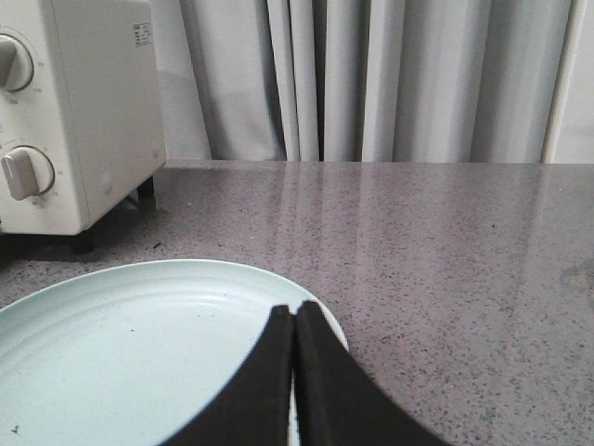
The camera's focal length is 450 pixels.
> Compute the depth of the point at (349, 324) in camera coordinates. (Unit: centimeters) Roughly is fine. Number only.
29
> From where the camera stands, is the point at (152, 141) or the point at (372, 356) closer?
point at (372, 356)
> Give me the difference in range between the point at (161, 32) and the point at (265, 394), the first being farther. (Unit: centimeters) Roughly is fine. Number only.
54
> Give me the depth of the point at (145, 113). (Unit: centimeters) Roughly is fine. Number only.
46
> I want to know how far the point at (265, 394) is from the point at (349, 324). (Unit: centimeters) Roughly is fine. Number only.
23
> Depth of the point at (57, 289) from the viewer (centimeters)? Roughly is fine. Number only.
28
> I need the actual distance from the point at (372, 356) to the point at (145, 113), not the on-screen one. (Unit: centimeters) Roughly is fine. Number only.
33
